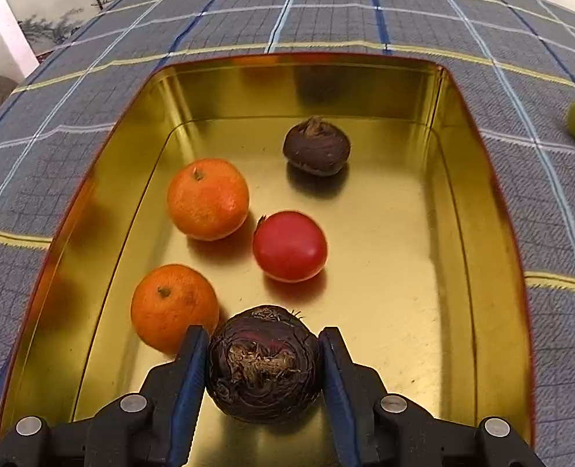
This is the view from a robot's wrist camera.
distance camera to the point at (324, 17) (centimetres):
33.4
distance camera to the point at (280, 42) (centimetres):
30.5
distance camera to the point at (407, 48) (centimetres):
28.6
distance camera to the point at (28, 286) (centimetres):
17.8
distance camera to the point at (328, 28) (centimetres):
31.7
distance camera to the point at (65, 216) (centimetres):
13.5
